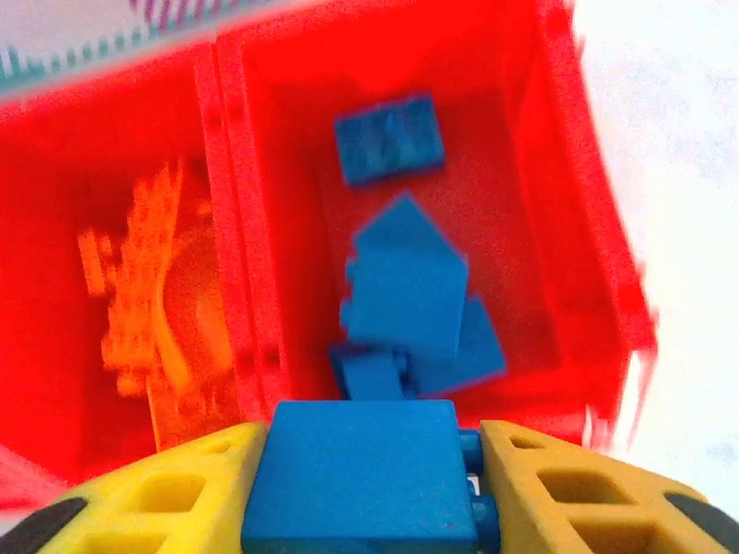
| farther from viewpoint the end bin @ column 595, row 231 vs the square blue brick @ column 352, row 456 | end bin |
